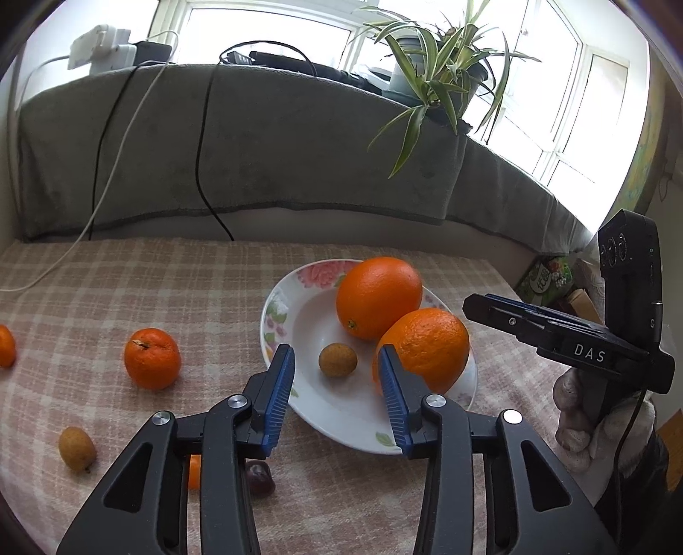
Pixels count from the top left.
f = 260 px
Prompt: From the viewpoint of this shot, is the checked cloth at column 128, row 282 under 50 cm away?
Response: Yep

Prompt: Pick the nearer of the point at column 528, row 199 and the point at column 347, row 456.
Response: The point at column 347, row 456

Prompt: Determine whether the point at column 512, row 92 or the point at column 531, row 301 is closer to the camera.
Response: The point at column 531, row 301

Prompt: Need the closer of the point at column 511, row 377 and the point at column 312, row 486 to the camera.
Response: The point at column 312, row 486

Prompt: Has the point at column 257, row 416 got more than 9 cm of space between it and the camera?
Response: Nope

